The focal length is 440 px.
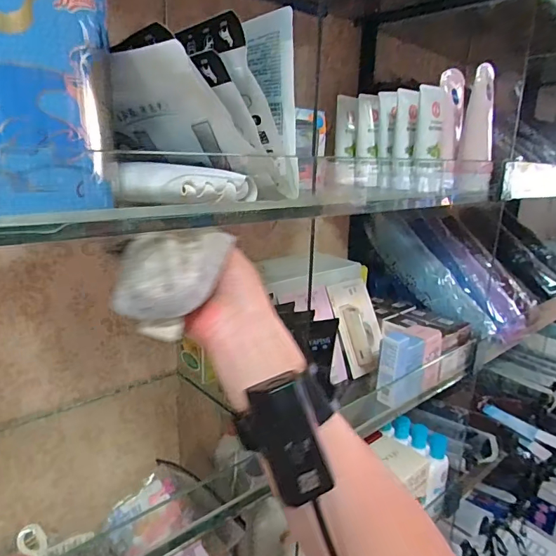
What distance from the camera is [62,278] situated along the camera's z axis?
0.484 meters

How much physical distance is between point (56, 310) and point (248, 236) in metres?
0.277

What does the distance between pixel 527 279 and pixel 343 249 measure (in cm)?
45.1

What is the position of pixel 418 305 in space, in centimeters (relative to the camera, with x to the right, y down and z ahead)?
(23.1, 4.5, 71.8)

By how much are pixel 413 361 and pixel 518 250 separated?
0.588 m

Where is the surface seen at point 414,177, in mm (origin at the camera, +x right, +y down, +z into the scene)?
(178, -130, 571)

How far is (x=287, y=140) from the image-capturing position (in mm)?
369

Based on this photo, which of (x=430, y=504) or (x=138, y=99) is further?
(x=430, y=504)

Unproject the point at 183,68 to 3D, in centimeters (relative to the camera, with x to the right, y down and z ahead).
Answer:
(-5.7, -12.6, 26.4)

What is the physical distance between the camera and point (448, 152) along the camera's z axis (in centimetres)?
58.4

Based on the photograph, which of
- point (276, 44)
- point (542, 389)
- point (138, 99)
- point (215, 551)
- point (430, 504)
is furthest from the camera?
point (542, 389)

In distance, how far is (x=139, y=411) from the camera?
0.585 m

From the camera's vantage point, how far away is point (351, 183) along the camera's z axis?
66.5 cm

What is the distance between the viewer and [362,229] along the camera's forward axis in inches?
30.92

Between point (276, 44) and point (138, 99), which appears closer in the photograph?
point (138, 99)

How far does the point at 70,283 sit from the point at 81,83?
297mm

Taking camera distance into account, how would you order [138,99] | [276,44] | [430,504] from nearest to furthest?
1. [138,99]
2. [276,44]
3. [430,504]

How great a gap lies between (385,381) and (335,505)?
0.892 ft

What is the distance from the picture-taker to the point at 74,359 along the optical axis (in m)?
0.513

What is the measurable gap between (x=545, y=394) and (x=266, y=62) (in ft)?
3.033

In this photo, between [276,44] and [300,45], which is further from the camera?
[300,45]

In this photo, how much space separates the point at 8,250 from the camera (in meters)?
0.443

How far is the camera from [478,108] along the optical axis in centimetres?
55.4
